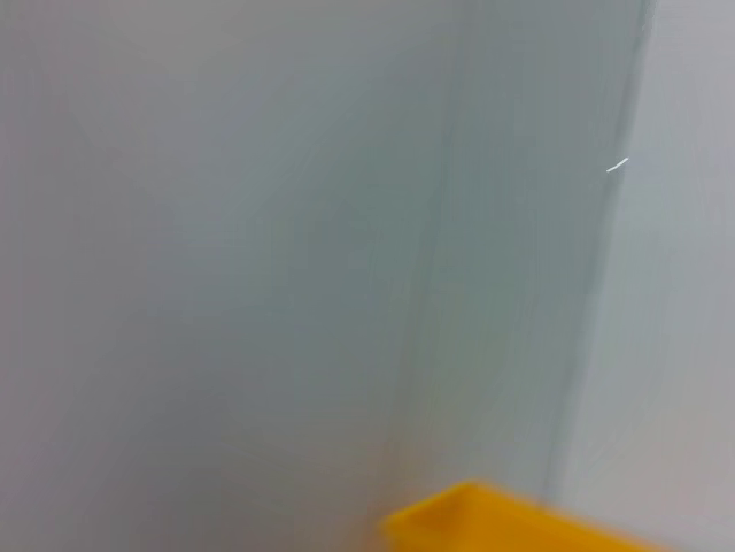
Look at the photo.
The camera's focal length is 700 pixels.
Seen from the camera, the spot at pixel column 454, row 280 lies at a depth of 60.0 cm.
In the depth comparison of the spot at pixel column 69, row 231 and the spot at pixel column 481, row 268, the closer one is the spot at pixel column 69, row 231.
Between the spot at pixel column 221, row 519 and the spot at pixel column 68, row 208, the one that lies farther from the camera is the spot at pixel column 221, row 519.
The image puts the spot at pixel column 136, row 300 at a depth of 36.4 cm.
Seen from the camera, the spot at pixel column 195, row 132 lies at a depth of 37.3 cm.
